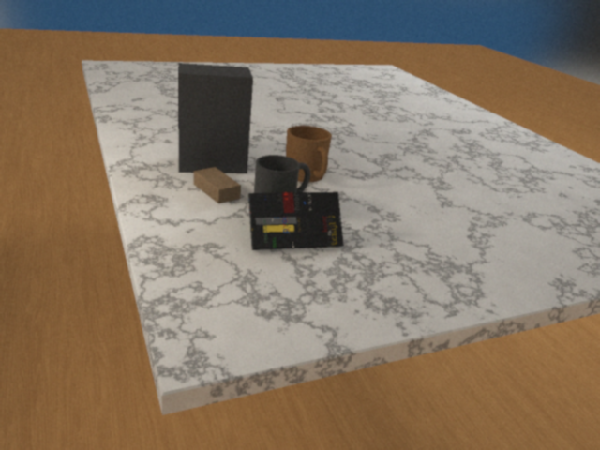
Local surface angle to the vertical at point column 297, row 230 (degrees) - 42 degrees
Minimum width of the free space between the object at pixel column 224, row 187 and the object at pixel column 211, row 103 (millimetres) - 29 millimeters
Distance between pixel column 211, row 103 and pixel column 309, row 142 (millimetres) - 176 millimeters
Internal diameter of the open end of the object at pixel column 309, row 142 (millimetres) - 70 millimeters
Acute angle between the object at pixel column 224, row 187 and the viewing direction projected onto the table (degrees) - 42 degrees
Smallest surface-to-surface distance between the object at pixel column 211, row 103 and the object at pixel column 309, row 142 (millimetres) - 66 millimeters
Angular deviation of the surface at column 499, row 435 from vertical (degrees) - 90 degrees
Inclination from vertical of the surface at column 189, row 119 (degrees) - 0 degrees
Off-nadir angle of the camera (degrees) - 61 degrees
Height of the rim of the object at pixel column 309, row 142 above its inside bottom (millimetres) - 74 millimeters
